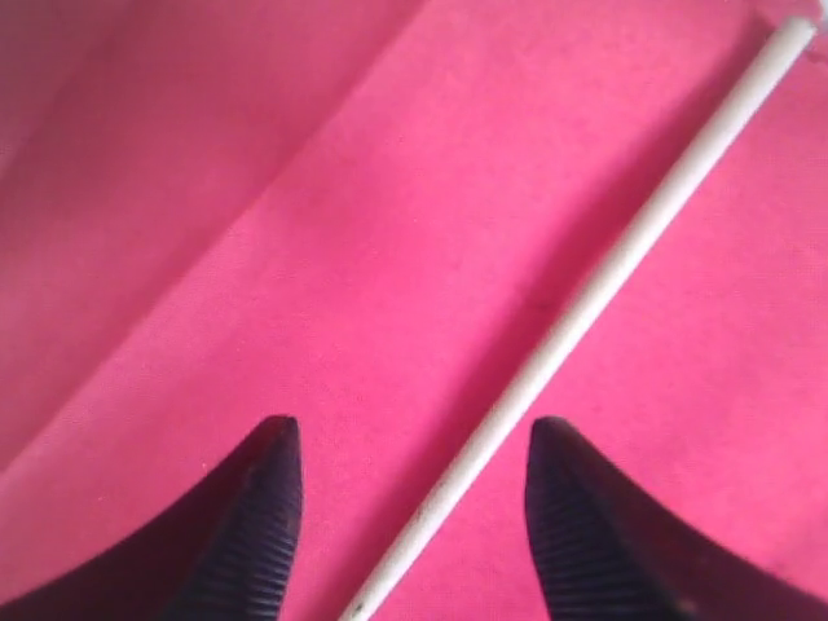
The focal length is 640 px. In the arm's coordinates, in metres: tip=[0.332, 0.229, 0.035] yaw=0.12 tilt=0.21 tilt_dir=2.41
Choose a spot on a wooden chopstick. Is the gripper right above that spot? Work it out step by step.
Wooden chopstick: pixel (582, 312)
Spot straight below the gripper: (438, 382)
Offset right in the picture ≈ 0.035 m
Offset up in the picture ≈ 0.020 m
Picture right, in the arm's axes = (cos(yaw), sin(yaw)) = (cos(0.12), sin(0.12)) = (0.993, 0.120)
Picture up, in the arm's axes = (-sin(yaw), cos(yaw)) = (-0.120, 0.993)
Move = offset right * picture right + offset up * picture up = 0.035 * (0.993, 0.120) + 0.020 * (-0.120, 0.993) = (0.032, 0.024) m
New position = tip + move = (0.332, 0.229) + (0.032, 0.024) = (0.364, 0.253) m
Length of the move = sqrt(0.032^2 + 0.024^2) = 0.040 m
Lined up (within 0.02 m)? 0.040 >= 0.02, so no
